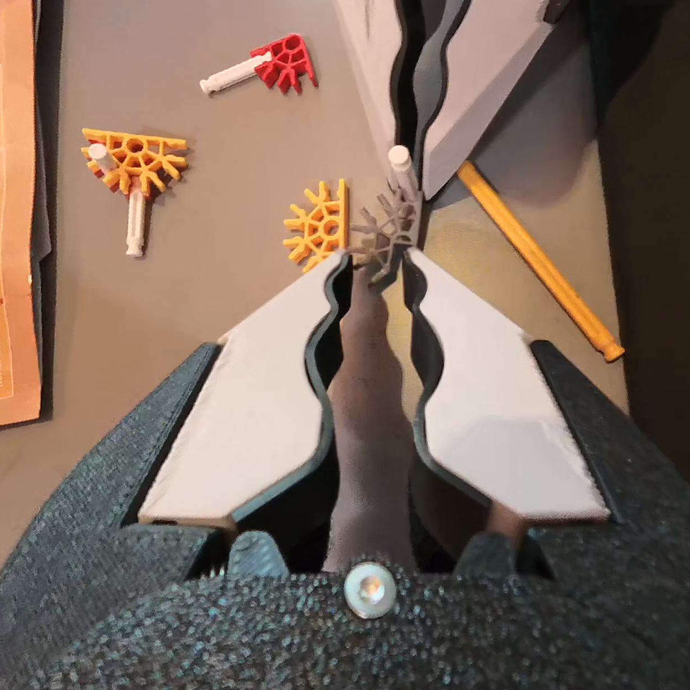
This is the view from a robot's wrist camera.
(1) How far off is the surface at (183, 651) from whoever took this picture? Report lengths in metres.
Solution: around 0.051 metres
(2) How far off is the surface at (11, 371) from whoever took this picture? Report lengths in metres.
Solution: around 0.194 metres
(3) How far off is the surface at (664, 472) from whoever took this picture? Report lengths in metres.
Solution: around 0.067 metres
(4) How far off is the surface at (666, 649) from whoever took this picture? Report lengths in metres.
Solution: around 0.050 metres
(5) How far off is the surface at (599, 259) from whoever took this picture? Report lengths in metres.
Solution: around 0.140 metres
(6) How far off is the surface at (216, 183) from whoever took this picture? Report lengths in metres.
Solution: around 0.186 metres
